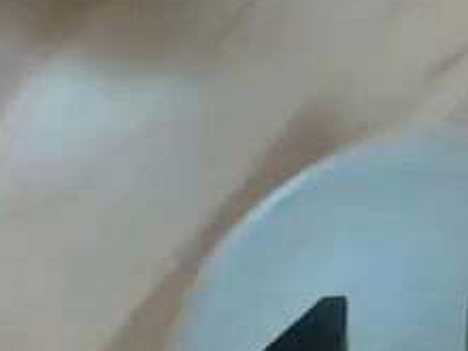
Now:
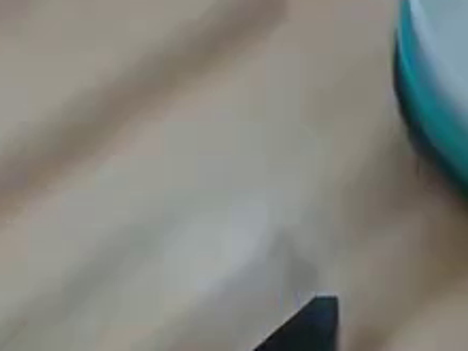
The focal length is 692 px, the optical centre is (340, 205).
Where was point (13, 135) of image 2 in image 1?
out of view
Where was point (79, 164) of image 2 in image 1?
out of view
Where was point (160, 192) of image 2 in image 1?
out of view
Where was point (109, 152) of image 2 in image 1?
out of view
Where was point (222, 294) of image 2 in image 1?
out of view
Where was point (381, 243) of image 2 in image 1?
out of view
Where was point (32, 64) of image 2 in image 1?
out of view
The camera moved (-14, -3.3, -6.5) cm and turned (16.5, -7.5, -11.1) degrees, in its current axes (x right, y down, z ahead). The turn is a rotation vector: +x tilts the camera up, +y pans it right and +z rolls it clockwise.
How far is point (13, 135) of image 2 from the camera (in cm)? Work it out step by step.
Same point in image 1: out of view, so can't triangulate
Depth ≈ 37.4 cm
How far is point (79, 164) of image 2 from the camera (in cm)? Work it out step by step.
Same point in image 1: out of view, so can't triangulate
Depth ≈ 37.0 cm
